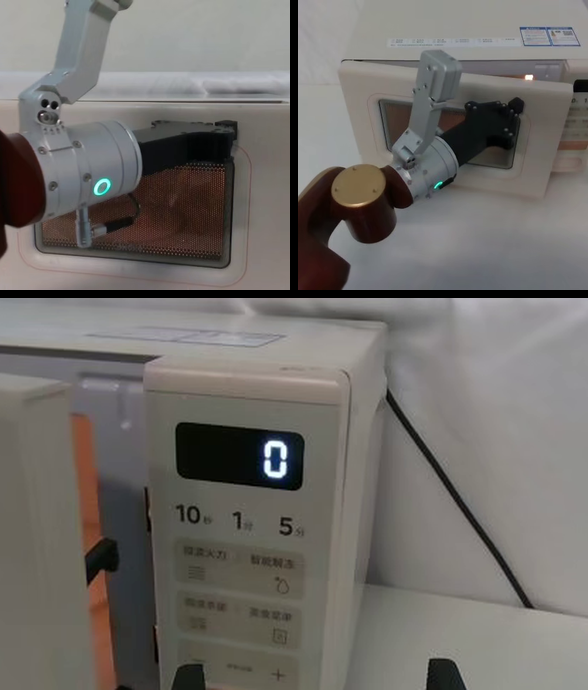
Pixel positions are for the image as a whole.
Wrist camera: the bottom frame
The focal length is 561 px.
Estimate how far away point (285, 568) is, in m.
0.234
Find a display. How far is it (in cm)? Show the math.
Pixel: (239, 453)
Edge pixels: (175, 450), (303, 462)
Apparent size = sqrt((303 - 175)^2 + (462 - 450)^2) = 129 px
Actual size ≈ 5.2 cm
Depth = focal length * actual size / apparent size = 561 * 5.2 / 129 = 22.6 cm
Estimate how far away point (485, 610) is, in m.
0.527
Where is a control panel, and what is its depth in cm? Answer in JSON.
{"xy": [244, 576], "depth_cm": 23.9}
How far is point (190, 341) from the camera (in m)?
0.271
